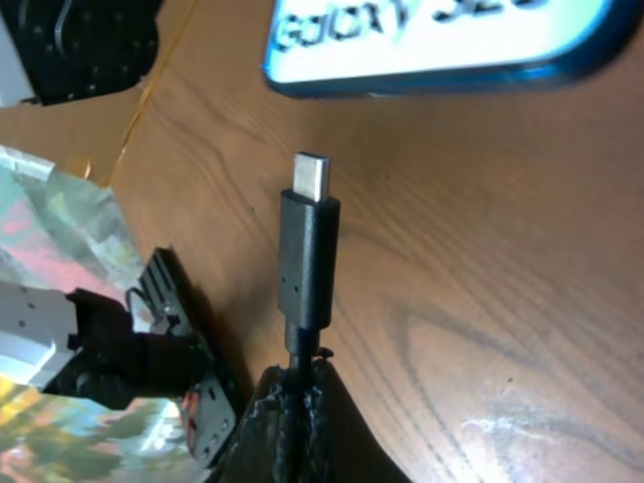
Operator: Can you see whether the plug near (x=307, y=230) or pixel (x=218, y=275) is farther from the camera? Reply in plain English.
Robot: That would be pixel (x=218, y=275).
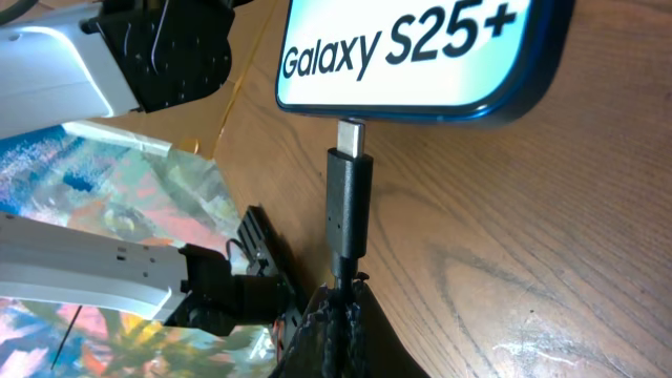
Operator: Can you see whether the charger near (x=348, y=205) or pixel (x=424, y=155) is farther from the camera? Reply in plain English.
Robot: That would be pixel (x=424, y=155).
